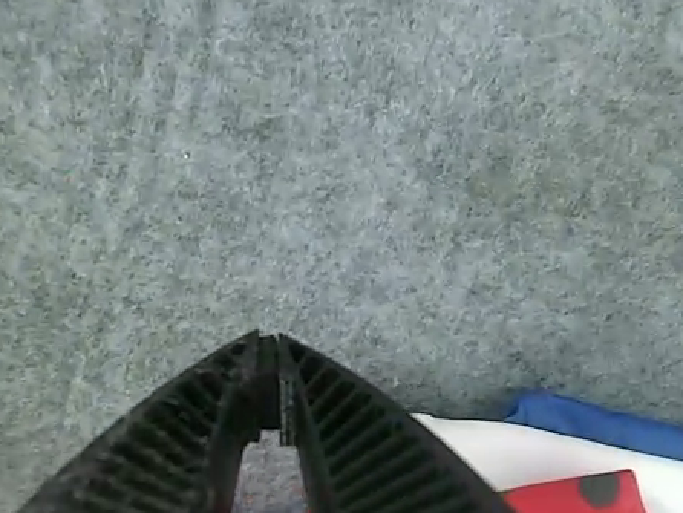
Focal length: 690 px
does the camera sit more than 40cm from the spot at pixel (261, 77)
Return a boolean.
false

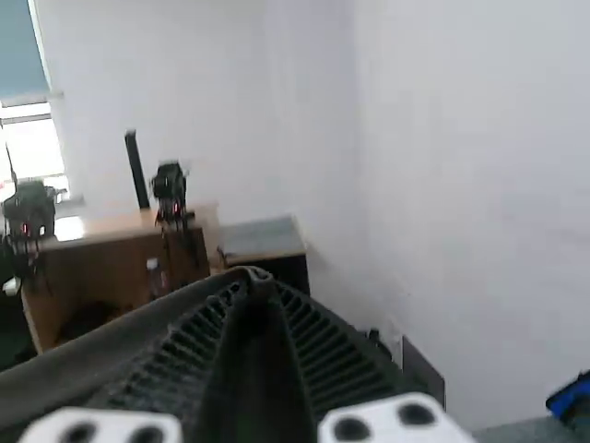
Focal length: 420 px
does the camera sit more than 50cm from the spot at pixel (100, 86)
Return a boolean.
true

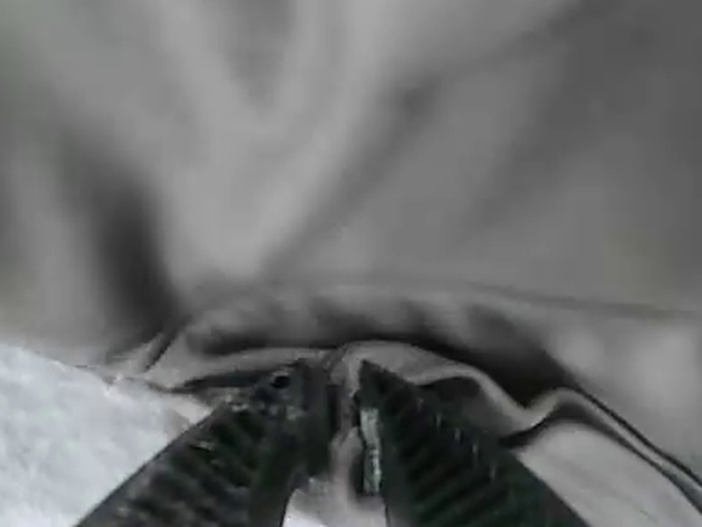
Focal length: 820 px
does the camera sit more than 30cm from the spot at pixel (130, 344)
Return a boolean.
false

